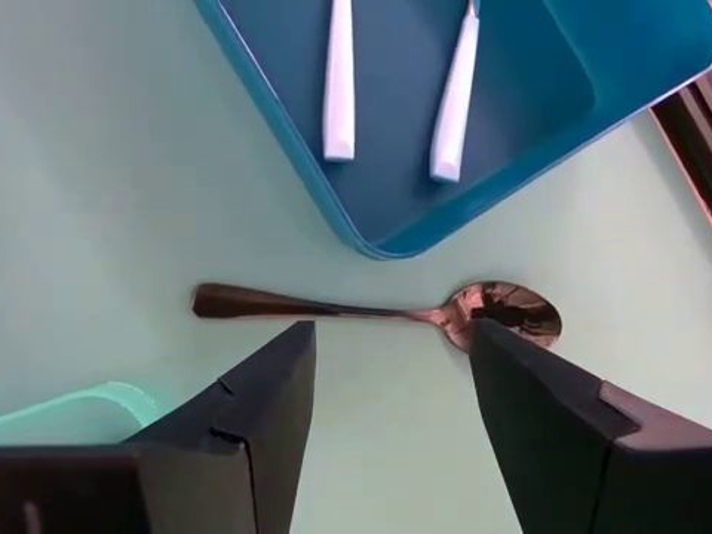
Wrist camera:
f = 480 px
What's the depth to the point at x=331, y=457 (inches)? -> The distance from the camera to the point at x=331, y=457 is 8.8 inches.
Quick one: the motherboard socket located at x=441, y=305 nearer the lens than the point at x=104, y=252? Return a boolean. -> I can't tell, because I don't see any motherboard socket.
